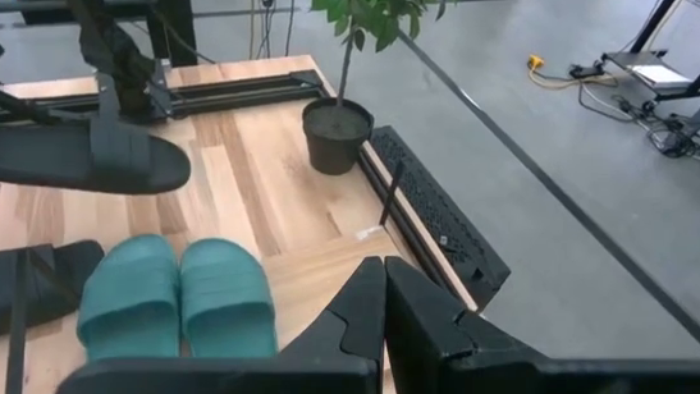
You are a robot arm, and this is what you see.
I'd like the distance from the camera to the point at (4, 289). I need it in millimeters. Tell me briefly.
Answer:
The z-distance from the camera to the point at (4, 289) is 470 mm.
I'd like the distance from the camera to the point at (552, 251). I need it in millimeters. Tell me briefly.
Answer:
The z-distance from the camera to the point at (552, 251) is 1873 mm.
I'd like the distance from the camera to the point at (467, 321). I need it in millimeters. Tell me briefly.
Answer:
The z-distance from the camera to the point at (467, 321) is 70 mm.
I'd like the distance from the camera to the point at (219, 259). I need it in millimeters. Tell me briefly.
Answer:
The z-distance from the camera to the point at (219, 259) is 505 mm.
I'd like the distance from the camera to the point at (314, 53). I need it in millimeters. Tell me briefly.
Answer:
The z-distance from the camera to the point at (314, 53) is 2717 mm.
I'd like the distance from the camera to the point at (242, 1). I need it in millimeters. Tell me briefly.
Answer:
The z-distance from the camera to the point at (242, 1) is 3135 mm.
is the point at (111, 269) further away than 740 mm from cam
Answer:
no
